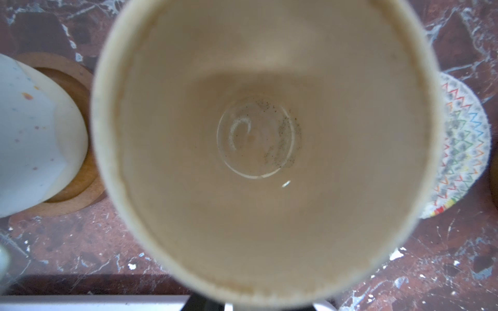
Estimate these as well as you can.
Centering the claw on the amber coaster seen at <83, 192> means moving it 12.0 centimetres to the left and 0.7 centimetres up.
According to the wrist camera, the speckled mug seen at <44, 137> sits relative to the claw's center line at 5.4 centimetres up.
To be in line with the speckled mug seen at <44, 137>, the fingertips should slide 10.7 centimetres to the left.
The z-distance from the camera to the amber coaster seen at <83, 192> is 12.9 centimetres.
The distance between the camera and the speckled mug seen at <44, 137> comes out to 9.2 centimetres.
